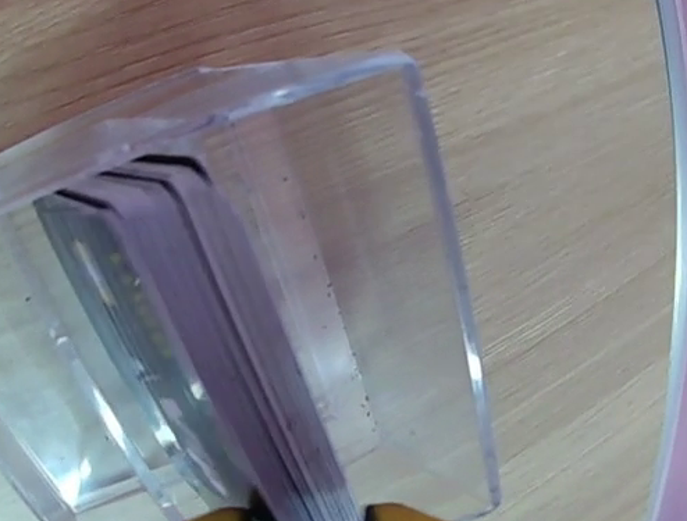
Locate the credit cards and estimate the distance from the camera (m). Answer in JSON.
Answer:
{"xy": [234, 359], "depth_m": 0.077}

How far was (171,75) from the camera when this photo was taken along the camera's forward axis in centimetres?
12.9

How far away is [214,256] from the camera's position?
7.4 centimetres

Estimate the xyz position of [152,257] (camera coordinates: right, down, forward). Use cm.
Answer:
(-2.4, 0.0, 7.0)

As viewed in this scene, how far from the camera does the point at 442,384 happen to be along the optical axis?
18.9 centimetres

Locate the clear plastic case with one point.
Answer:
[409,220]

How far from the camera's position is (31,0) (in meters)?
0.110

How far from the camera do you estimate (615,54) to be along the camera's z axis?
6.66 inches

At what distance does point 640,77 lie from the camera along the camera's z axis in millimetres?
176

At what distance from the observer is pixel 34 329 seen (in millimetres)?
131

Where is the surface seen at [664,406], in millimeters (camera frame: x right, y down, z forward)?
(160, 73, 250)

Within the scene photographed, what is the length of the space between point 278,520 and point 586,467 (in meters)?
0.206

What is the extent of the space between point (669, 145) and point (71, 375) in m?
0.213

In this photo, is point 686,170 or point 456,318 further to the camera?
point 686,170

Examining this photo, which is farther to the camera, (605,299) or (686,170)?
(686,170)

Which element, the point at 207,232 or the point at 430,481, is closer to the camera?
the point at 207,232

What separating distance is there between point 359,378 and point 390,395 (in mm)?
14

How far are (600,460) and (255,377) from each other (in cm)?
22.6

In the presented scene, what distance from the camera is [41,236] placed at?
0.124m
